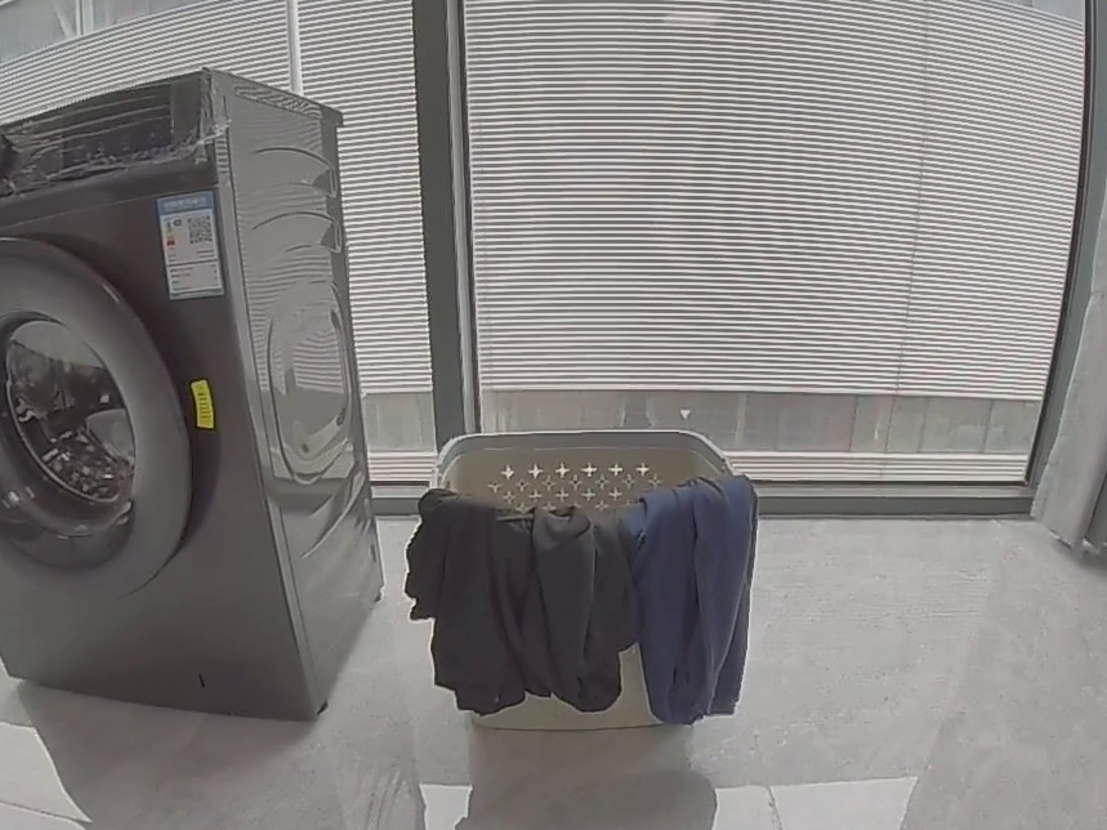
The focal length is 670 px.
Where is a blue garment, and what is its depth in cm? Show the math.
Location: (690, 540)
Endpoints: (639, 609), (748, 593)
Size in the image = sqrt((748 - 639)^2 + (609 - 593)^2) = 110 px
Actual size ≈ 12.5 cm
Distance = focal length * actual size / size in the image = 670 * 12.5 / 110 = 76.1 cm
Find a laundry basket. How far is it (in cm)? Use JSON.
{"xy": [596, 471], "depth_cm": 98.6}
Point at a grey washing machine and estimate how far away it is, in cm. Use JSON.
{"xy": [115, 285], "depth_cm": 65.3}
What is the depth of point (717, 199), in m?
1.294
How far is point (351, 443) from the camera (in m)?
1.043
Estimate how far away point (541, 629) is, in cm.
75.0
